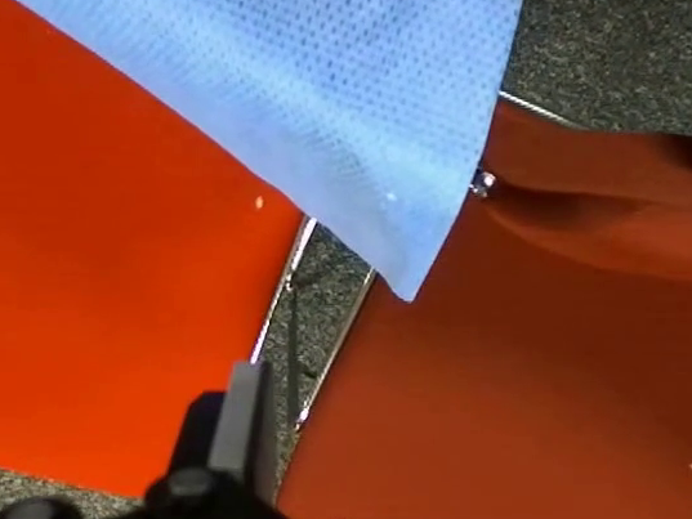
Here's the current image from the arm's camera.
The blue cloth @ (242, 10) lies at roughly twenty-eight centimetres from the camera.
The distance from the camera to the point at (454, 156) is twenty-nine centimetres.
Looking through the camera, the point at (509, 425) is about seventy-one centimetres away.
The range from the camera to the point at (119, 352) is sixty-nine centimetres.
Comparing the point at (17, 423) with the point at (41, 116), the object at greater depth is the point at (17, 423).
